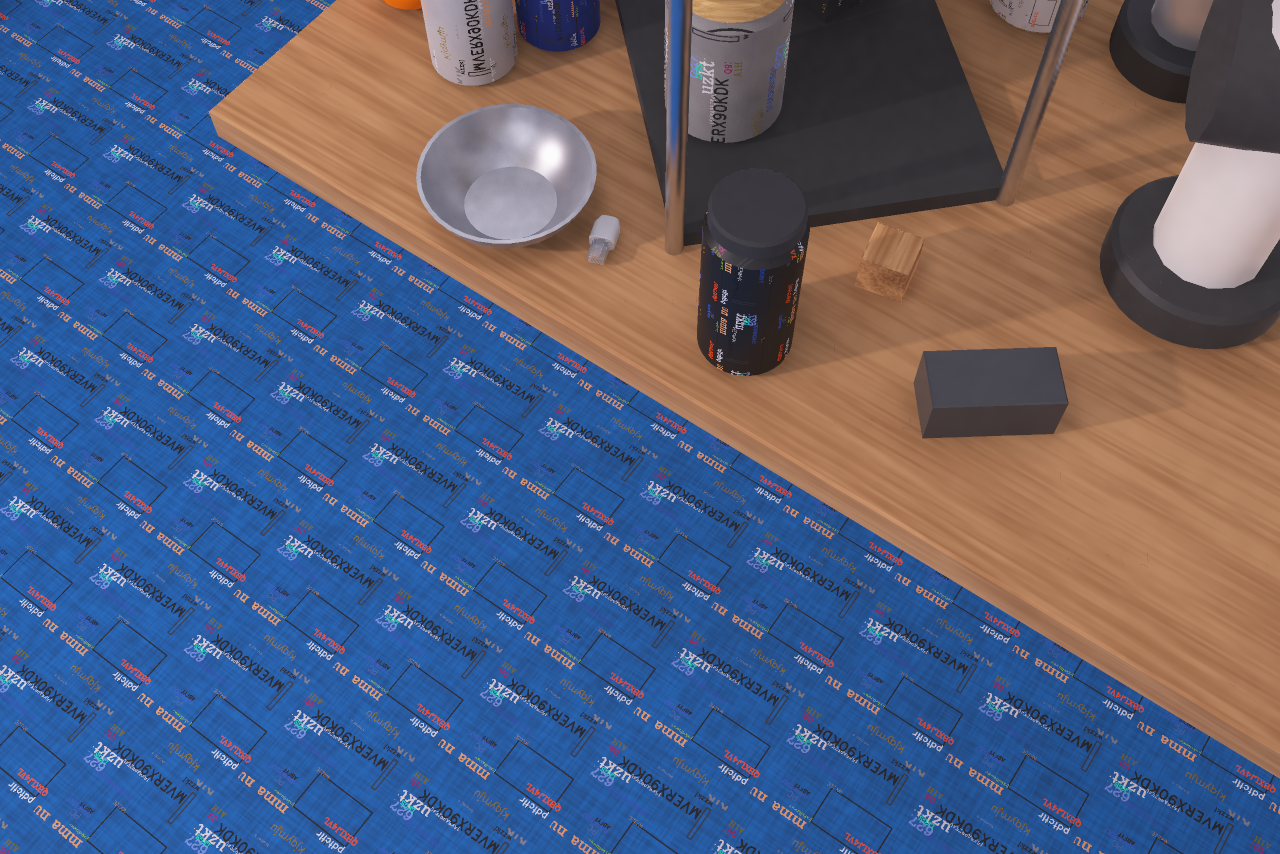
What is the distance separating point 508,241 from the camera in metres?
0.92

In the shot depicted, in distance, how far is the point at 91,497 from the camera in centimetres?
181.2

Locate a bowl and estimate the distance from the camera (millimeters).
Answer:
[506, 175], 986 millimeters

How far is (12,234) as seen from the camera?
2.03 meters

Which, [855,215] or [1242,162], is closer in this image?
[1242,162]

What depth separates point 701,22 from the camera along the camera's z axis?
893 millimetres

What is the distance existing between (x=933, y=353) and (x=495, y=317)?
1153mm

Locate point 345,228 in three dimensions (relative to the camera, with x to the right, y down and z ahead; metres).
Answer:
(-0.427, -0.288, 2.029)

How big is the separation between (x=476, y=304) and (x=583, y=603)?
0.48m

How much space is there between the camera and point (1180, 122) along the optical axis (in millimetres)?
1012

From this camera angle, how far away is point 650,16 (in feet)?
3.44

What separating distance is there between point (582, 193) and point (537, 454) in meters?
0.92

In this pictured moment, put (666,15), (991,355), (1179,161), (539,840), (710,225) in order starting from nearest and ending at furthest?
(710,225) → (991,355) → (666,15) → (1179,161) → (539,840)

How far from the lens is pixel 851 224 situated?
3.174ft

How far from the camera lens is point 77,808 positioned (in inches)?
63.43

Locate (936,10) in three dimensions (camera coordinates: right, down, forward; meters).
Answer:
(0.223, -0.313, 1.051)

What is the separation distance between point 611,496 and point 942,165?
2.989 feet

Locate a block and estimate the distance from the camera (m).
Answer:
(990, 392), 0.853 m

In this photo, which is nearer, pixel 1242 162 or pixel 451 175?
pixel 1242 162
